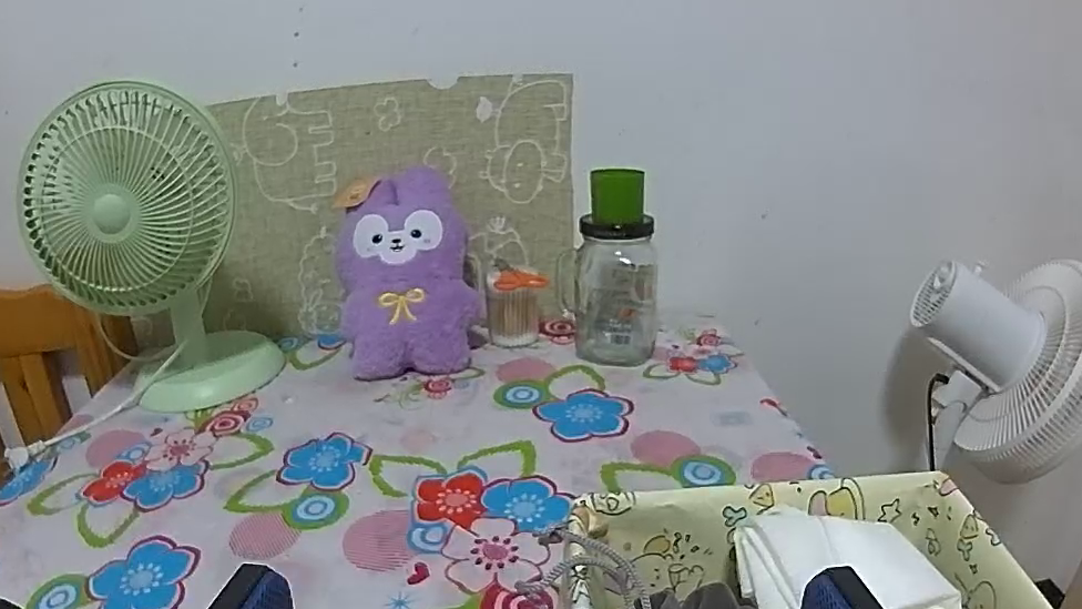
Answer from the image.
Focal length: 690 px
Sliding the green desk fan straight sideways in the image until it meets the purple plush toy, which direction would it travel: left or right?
right

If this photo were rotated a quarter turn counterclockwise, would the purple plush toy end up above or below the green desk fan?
above

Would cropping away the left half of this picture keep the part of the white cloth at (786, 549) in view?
yes

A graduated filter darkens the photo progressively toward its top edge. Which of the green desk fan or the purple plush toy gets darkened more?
the green desk fan

